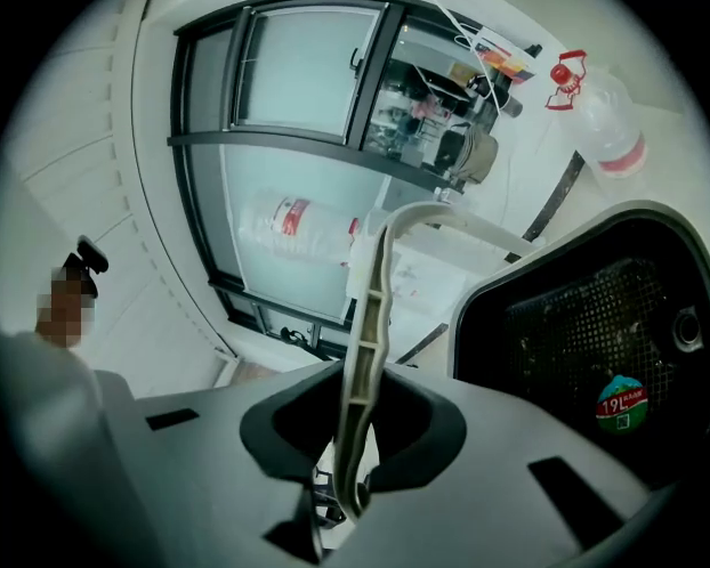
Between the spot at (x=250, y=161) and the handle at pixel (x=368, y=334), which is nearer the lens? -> In the depth comparison of the handle at pixel (x=368, y=334) and the spot at (x=250, y=161), the closer one is the handle at pixel (x=368, y=334).
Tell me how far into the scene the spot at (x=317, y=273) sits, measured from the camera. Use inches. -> Along the camera's viewing axis, the spot at (x=317, y=273) is 60.3 in out.
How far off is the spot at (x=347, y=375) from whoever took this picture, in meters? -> Seen from the camera, the spot at (x=347, y=375) lies at a depth of 0.087 m.
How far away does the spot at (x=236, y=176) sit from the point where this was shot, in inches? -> From where the picture was taken, the spot at (x=236, y=176) is about 39.3 in away.
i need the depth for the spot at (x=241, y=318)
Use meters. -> The spot at (x=241, y=318) has a depth from the camera of 2.540 m.
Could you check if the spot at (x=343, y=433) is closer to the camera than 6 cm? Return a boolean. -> false
